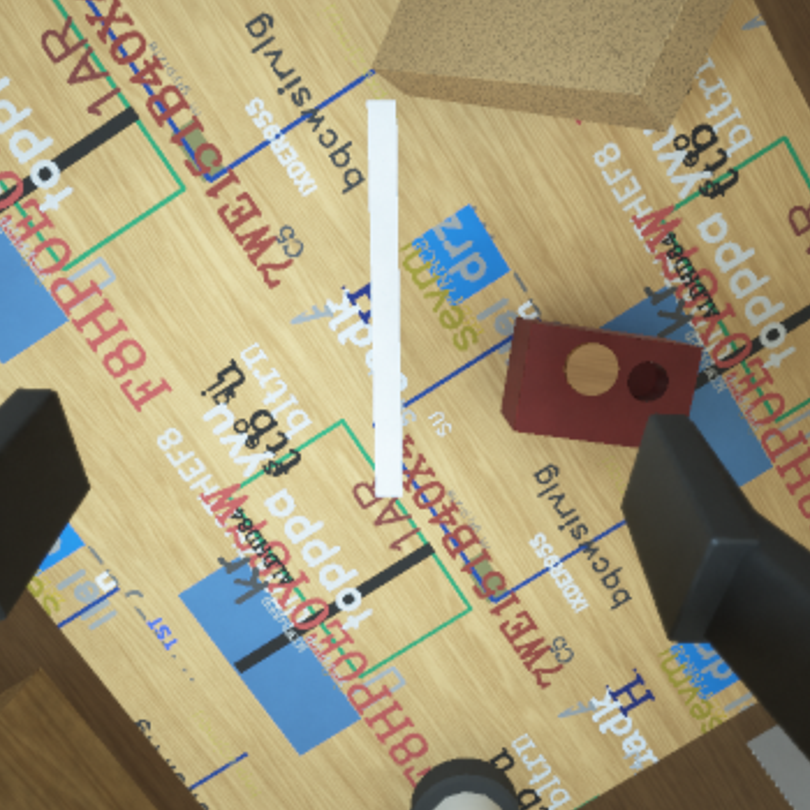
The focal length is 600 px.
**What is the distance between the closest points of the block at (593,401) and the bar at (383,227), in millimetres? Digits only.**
75

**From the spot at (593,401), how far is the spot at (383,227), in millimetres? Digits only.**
190

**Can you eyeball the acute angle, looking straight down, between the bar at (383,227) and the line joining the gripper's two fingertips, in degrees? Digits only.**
87

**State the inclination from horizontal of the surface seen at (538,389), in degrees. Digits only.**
0

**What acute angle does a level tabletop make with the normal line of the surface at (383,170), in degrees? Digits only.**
89

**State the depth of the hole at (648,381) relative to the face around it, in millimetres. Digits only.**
19

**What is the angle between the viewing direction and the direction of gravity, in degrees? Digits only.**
12

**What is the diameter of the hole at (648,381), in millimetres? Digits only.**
27

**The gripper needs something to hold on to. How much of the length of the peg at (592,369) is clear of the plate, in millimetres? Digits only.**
6

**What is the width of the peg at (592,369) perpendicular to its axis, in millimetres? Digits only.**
34

